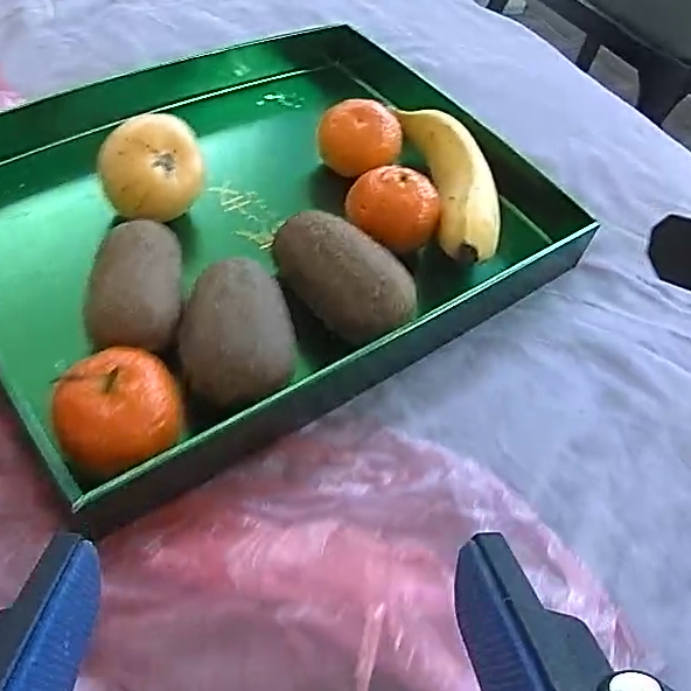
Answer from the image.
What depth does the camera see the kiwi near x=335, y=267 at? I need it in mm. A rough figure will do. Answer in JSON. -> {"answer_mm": 305}
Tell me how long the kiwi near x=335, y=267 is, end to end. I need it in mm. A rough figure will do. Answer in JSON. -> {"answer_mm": 69}
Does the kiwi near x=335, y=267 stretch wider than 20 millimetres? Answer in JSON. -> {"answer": true}
